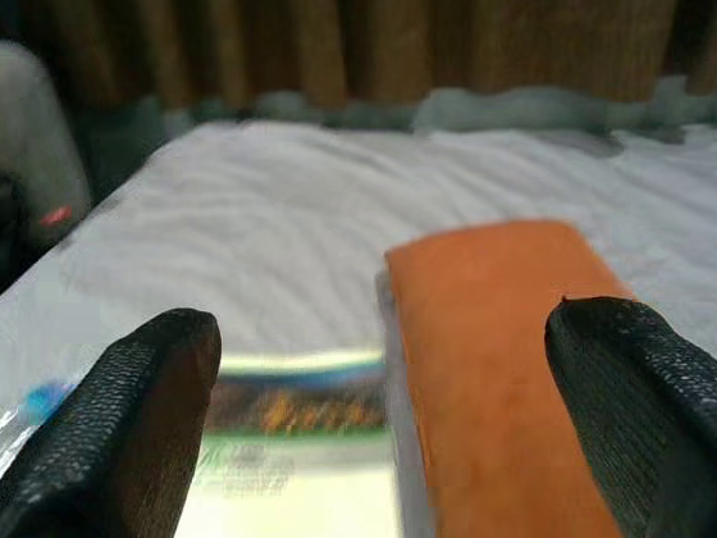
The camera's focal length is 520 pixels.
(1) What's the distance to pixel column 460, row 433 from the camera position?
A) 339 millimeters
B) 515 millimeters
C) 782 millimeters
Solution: A) 339 millimeters
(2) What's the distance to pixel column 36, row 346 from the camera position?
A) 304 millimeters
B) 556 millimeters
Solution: B) 556 millimeters
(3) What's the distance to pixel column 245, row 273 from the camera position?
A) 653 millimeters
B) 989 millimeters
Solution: A) 653 millimeters
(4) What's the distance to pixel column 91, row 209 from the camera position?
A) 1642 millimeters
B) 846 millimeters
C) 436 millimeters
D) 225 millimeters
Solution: B) 846 millimeters
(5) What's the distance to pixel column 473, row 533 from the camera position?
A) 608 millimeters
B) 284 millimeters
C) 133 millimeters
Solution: B) 284 millimeters
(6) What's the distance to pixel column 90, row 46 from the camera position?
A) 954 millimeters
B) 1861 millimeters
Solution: A) 954 millimeters
